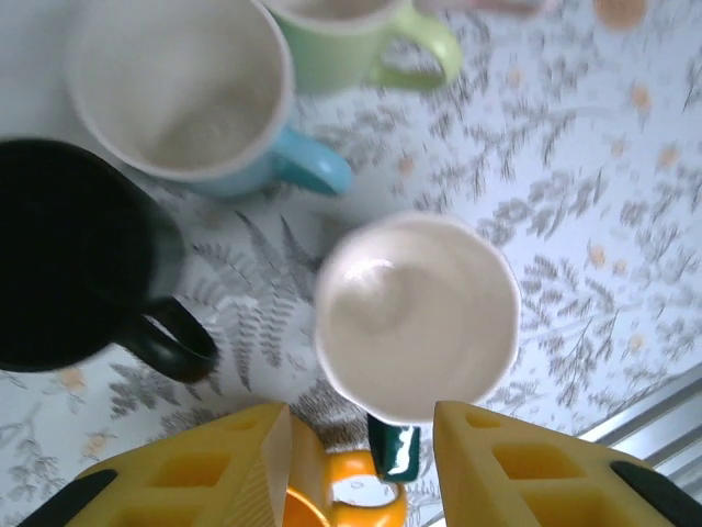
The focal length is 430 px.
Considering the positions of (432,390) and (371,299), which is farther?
(371,299)

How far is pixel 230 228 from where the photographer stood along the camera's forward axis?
265 millimetres

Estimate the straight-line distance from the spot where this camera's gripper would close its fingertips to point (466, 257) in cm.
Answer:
10.8

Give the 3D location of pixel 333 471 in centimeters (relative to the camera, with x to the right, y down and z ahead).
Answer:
(-1.2, 11.5, 23.6)

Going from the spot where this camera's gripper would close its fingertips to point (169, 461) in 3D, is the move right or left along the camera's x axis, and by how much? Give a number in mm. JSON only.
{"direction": "left", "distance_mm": 32}

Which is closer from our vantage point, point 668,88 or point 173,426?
point 173,426

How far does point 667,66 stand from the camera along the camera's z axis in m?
0.300

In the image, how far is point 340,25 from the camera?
172 mm

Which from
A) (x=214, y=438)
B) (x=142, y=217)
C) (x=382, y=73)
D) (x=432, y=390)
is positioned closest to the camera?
(x=214, y=438)

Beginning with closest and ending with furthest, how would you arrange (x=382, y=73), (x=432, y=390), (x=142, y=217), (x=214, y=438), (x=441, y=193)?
(x=214, y=438) → (x=142, y=217) → (x=432, y=390) → (x=382, y=73) → (x=441, y=193)

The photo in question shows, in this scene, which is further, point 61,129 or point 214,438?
point 61,129

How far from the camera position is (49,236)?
0.649 feet

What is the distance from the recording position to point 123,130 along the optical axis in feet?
0.595

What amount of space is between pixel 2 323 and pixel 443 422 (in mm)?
186

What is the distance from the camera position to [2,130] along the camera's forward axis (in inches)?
9.77

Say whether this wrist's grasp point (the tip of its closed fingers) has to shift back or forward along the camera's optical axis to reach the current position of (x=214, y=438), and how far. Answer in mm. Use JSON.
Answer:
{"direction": "back", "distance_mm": 20}

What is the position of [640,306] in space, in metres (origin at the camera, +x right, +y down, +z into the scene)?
(0.200, 0.030, 0.297)

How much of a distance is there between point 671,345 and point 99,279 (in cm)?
36.4

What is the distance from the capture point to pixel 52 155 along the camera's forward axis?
165 millimetres

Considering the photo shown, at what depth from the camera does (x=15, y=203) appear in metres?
0.179

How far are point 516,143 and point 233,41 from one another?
0.623 ft

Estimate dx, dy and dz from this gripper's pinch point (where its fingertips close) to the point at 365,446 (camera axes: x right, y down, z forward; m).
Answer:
(0.005, 0.083, 0.180)

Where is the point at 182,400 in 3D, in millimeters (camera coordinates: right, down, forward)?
(-106, 84, 262)

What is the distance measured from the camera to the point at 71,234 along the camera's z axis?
20.1 centimetres

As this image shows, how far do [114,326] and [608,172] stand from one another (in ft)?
1.024

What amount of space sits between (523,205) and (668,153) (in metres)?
0.116

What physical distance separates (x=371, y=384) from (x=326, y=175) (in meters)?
0.091
